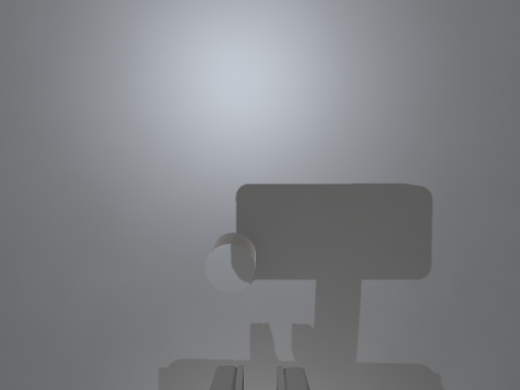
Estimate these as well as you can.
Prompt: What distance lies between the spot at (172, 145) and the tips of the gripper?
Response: 5.7 inches

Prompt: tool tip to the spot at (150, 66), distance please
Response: 6.8 inches

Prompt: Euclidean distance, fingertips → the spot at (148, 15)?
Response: 7.5 inches

